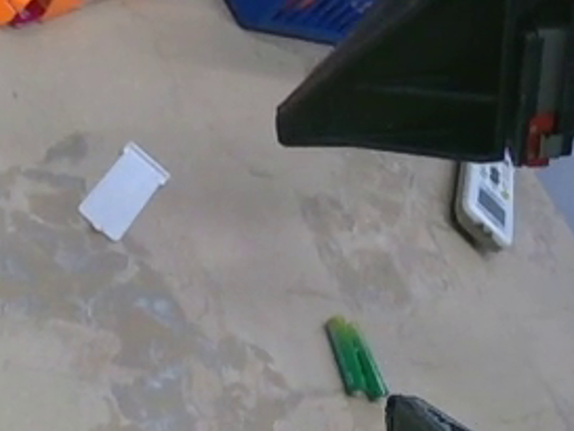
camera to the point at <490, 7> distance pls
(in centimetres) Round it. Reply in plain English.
In this image, the depth of the point at <490, 7> is roughly 27cm.
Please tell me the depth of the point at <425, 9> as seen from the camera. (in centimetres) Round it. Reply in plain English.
Looking through the camera, the point at <425, 9> is about 27cm away.
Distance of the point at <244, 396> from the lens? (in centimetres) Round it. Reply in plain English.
The point at <244, 396> sits 37cm from the camera.
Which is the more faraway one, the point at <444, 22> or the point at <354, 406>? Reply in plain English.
Measured from the camera, the farther of the point at <444, 22> and the point at <354, 406> is the point at <354, 406>.
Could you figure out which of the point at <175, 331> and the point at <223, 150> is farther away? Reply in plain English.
Of the point at <175, 331> and the point at <223, 150>, the one farther from the camera is the point at <223, 150>.
